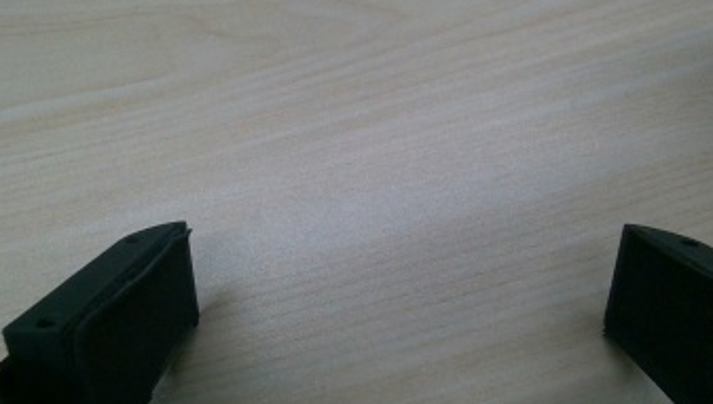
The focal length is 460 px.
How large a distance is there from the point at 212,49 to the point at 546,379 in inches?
4.88

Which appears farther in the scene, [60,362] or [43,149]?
[43,149]

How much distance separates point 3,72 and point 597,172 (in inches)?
6.58

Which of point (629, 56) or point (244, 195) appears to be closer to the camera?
point (244, 195)

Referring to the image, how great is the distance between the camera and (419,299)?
0.101m

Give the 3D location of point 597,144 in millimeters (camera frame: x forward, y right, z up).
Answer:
(120, 63, 15)

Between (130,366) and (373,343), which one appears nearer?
(130,366)

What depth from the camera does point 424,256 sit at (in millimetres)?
106

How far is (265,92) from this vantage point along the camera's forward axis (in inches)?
5.10

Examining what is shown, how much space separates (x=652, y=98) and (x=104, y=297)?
140mm

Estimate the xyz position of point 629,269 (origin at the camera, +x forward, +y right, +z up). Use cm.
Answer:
(8.1, 4.9, -1.2)

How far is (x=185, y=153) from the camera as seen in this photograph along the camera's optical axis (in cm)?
12.0

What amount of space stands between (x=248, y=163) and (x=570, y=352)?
8.7 centimetres

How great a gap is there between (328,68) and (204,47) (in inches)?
1.51

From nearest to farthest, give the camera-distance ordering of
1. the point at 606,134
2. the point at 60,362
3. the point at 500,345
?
the point at 60,362 < the point at 500,345 < the point at 606,134

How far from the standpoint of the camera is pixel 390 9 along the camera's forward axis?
0.145 m

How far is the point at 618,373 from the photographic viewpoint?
0.093 m

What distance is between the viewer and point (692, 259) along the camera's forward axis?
0.230 feet

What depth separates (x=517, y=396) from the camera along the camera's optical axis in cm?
9.1

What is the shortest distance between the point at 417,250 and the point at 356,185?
0.023 meters

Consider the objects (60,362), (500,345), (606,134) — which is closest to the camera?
(60,362)

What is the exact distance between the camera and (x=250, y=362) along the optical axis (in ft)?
0.312

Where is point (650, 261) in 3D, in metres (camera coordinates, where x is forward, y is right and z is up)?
(0.077, 0.050, -0.010)
